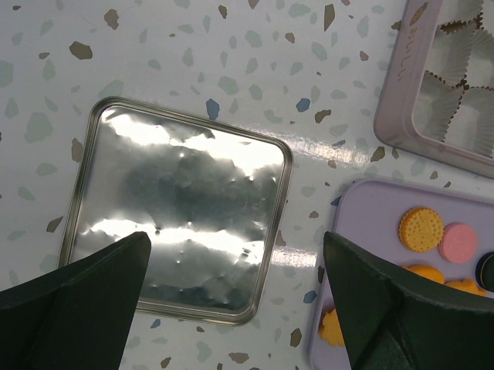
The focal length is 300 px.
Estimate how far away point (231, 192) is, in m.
0.29
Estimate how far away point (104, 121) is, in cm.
26.5
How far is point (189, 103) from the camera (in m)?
0.28
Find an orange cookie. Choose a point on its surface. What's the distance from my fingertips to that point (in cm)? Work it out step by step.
Where the fingertips would meet: pixel (235, 237), depth ≈ 14.8 cm
Orange cookie: pixel (421, 230), depth ≈ 31.4 cm
Forward = object depth − fingertip depth = 31.4 − 14.8 = 16.6 cm
Right of the fingertips ≈ 18.6 cm
Down from the fingertips ≈ 2.1 cm
Distance = √(forward² + right² + down²) = √(16.6² + 18.6² + 2.1²) = 25.0 cm
